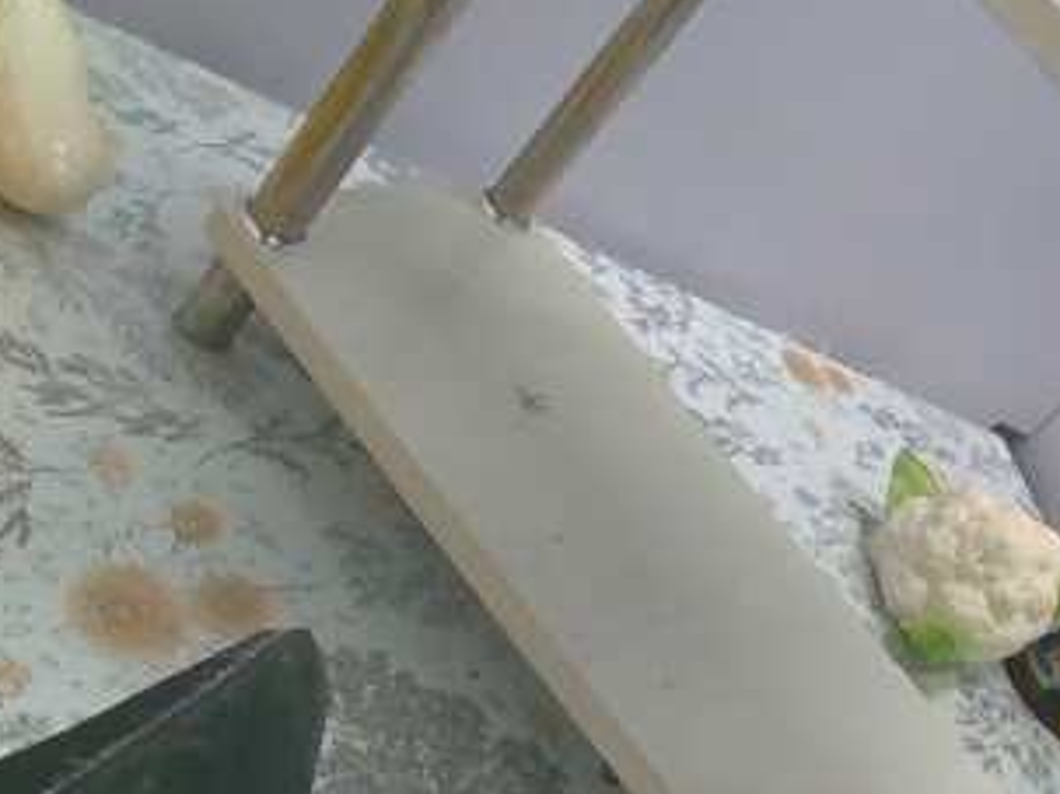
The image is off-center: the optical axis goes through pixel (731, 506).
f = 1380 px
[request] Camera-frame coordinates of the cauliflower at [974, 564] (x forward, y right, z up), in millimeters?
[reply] (807, 142, -35)
